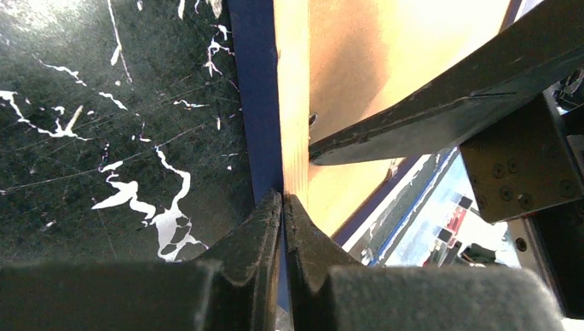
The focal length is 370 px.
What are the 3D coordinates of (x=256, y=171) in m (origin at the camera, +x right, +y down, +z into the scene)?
(-0.014, 0.002, 0.148)

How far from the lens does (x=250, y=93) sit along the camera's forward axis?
0.121 meters

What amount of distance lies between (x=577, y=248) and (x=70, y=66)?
18.3 centimetres

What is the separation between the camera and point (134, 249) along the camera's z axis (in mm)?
122

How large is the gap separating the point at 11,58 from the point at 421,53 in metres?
0.210

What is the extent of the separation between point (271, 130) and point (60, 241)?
70mm

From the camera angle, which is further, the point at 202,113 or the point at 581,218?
the point at 581,218

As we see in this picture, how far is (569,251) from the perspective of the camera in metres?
0.149

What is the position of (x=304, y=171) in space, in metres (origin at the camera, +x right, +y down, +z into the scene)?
(0.005, 0.002, 0.148)

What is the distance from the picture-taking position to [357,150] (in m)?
0.150

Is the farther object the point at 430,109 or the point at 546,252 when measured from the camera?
the point at 546,252

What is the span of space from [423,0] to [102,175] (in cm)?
17.6

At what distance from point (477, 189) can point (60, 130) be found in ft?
0.541

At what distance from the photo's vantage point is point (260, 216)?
0.114m

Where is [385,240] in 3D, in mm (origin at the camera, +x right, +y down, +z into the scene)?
(107, 85, 423)

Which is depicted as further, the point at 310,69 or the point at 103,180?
the point at 310,69

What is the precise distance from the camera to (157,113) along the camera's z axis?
4.09 inches

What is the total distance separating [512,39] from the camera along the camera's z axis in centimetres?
11.8

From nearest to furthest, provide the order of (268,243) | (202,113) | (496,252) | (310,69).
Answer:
(268,243)
(202,113)
(310,69)
(496,252)

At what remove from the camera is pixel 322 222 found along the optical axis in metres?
0.228

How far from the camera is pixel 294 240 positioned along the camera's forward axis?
94mm

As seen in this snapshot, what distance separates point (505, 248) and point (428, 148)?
2.453 metres

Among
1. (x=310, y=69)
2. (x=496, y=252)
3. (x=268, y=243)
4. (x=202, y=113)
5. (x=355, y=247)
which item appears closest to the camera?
(x=268, y=243)
